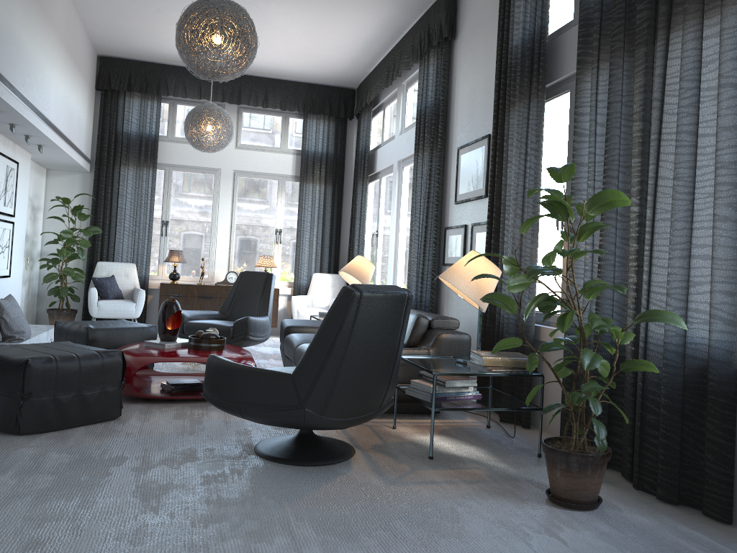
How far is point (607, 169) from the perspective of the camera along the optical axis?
10.2ft

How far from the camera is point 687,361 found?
258 centimetres

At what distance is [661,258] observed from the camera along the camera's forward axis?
2.72 meters

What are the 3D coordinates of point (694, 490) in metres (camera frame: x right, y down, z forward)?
(1.30, 0.95, 2.53)

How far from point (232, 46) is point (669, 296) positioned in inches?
110

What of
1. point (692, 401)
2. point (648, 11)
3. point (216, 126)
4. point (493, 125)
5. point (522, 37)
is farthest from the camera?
point (216, 126)

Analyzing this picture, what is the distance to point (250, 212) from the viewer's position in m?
8.26

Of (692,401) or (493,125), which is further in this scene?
(493,125)

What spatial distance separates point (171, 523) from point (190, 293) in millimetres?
5636

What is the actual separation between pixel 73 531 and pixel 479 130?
3827mm

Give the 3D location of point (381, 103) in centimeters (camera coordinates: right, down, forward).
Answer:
(15, -179, 775)

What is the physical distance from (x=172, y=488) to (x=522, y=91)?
3.01 m

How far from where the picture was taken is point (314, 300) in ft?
26.8

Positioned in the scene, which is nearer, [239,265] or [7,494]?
[7,494]

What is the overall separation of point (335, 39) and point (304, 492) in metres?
5.31

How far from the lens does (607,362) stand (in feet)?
8.50

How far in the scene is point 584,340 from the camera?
2.54 metres

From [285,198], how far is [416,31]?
312cm

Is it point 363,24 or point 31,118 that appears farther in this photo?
point 363,24

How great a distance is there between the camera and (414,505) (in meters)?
2.40

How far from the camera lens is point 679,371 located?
2575mm

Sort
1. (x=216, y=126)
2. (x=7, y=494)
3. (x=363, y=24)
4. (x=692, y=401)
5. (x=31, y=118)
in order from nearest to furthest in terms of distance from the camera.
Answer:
(x=7, y=494) < (x=692, y=401) < (x=31, y=118) < (x=363, y=24) < (x=216, y=126)

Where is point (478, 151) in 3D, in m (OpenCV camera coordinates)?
(0.83, -0.75, 4.84)
